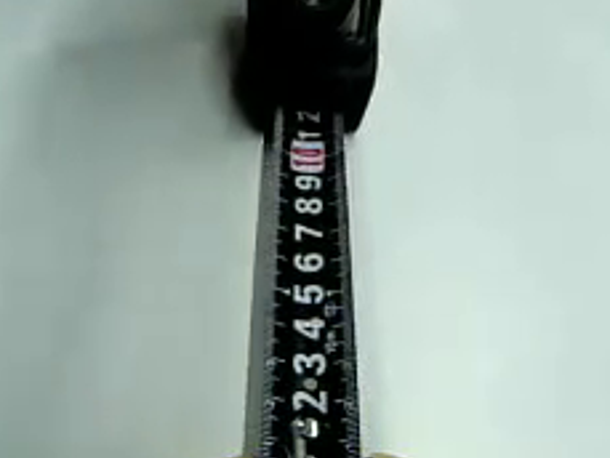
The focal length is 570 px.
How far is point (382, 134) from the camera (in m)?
0.205
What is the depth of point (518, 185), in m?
0.191
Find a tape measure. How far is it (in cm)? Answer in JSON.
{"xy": [302, 278], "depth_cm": 14.8}
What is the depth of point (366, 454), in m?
0.131
